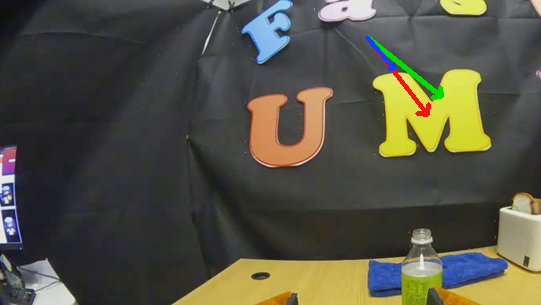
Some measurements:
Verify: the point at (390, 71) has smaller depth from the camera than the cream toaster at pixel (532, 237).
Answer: no
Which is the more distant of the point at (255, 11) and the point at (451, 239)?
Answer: the point at (255, 11)
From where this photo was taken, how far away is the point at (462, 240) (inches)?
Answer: approx. 21 inches
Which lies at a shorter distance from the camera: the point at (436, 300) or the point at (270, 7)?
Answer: the point at (436, 300)
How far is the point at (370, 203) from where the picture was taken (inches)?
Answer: approx. 25 inches
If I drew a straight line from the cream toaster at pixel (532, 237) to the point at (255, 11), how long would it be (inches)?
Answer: approx. 54 inches
